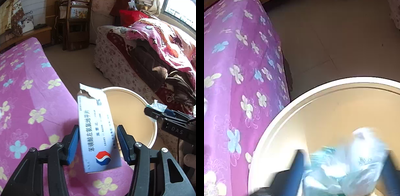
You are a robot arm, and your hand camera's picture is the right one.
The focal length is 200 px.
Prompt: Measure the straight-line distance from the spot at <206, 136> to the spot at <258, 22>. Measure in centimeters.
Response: 46.3 centimetres.

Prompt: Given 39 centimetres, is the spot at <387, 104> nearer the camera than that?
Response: Yes.

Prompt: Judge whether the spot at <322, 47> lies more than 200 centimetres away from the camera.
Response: No.

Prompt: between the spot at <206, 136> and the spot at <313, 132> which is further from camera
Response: The spot at <313, 132>.

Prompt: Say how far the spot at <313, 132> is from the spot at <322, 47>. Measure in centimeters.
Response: 71.2 centimetres.

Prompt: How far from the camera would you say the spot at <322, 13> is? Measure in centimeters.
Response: 119.9 centimetres.

